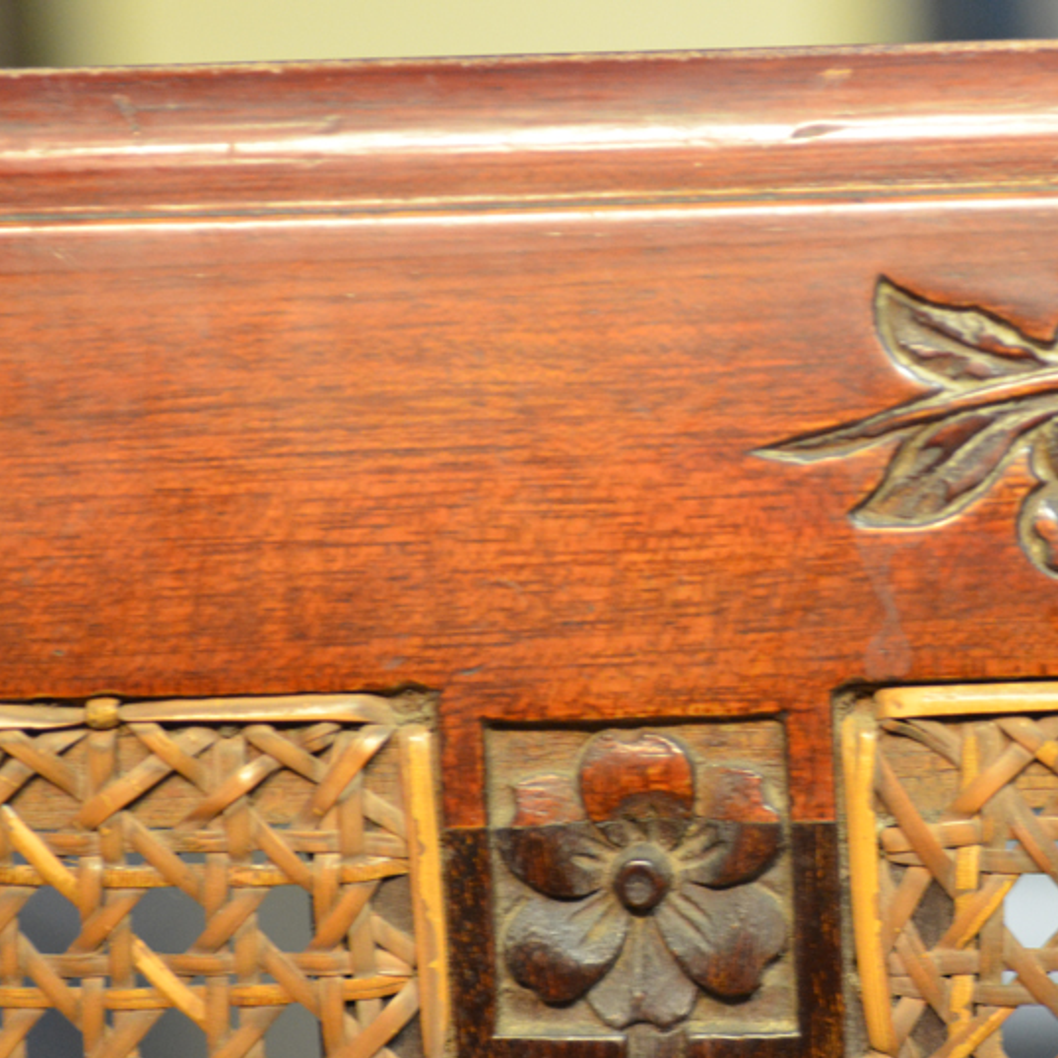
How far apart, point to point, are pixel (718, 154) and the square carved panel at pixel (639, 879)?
8.3 centimeters

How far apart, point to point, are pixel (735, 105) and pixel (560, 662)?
6.6 centimeters

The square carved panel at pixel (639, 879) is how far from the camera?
25.6 centimeters

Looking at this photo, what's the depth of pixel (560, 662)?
25.4 centimeters

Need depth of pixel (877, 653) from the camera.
25.3 centimeters

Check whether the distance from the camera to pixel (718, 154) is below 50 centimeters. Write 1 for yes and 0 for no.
1

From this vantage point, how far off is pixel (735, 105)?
25.1 centimeters

